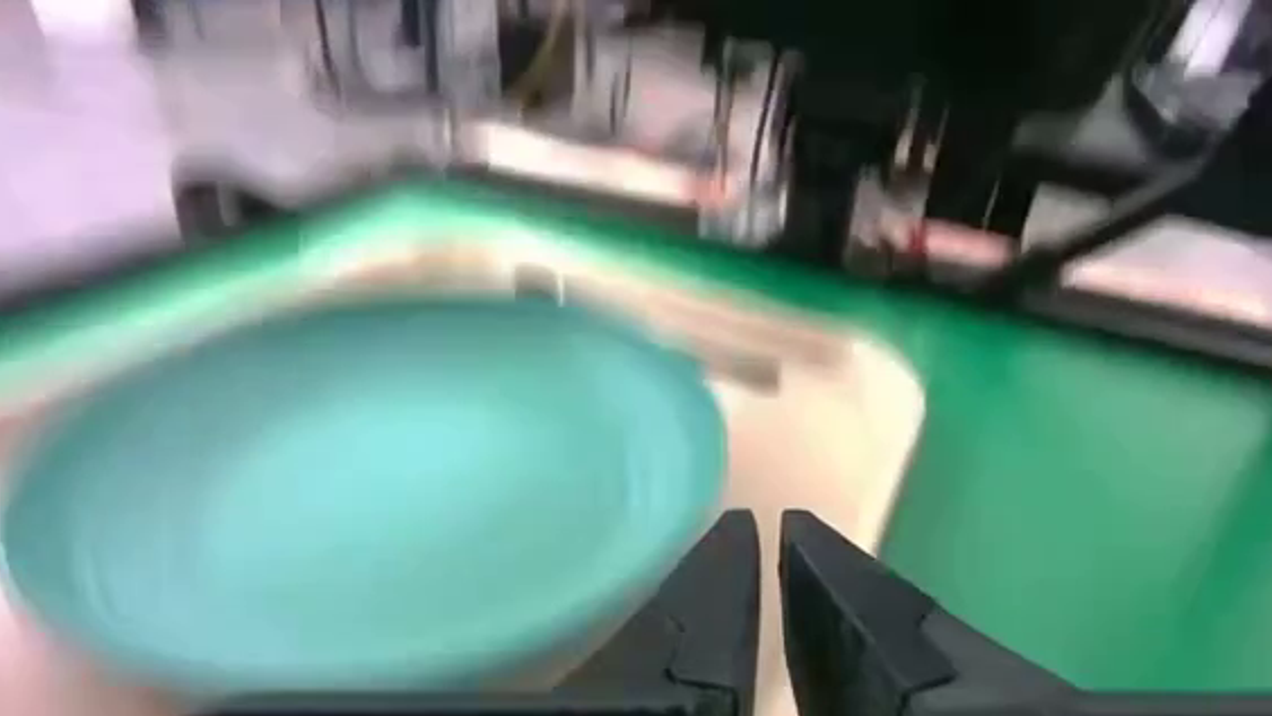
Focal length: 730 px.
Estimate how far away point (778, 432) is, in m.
0.40
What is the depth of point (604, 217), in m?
0.63
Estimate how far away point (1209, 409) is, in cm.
47.5
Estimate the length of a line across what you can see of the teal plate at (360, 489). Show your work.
Real size ≈ 24.6 cm
Opposite edges: (2, 509), (722, 484)
Apparent size = √((722 - 2)² + (509 - 484)²) = 720 px
